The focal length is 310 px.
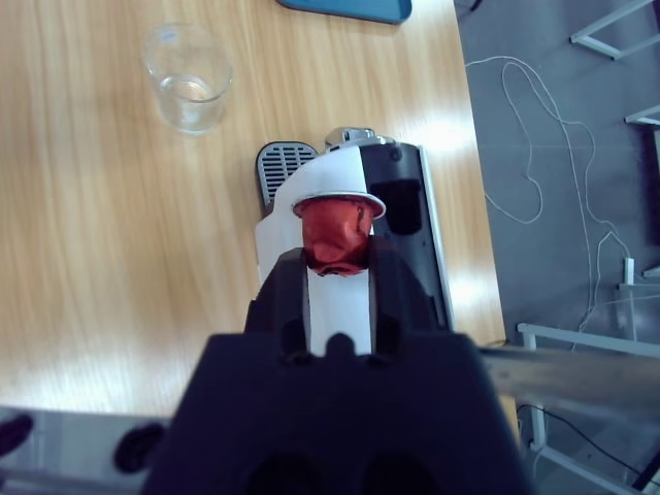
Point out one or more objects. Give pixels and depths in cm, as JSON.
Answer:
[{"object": "red capsule", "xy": [338, 236], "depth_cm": 11.4}]

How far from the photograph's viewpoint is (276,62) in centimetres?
39.0

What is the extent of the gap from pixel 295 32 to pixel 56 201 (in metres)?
0.345

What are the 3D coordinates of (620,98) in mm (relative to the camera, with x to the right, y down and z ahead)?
(2294, -1340, 2411)

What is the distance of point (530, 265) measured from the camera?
179.0cm

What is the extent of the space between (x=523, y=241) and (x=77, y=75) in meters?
1.981

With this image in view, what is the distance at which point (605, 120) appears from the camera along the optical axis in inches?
89.59

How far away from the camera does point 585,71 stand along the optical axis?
7.131ft

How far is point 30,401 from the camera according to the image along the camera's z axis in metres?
0.272

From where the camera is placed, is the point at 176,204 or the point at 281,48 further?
the point at 281,48

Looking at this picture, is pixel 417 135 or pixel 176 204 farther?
pixel 417 135

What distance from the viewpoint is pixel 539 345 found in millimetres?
1788

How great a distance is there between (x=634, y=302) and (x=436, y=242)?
3.107m

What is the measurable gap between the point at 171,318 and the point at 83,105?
0.230m

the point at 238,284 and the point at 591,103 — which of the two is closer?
the point at 238,284

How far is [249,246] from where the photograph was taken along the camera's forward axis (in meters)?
0.366

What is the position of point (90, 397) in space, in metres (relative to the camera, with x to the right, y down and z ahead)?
(-0.241, 0.131, 0.293)

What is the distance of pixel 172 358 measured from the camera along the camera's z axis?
0.326 m
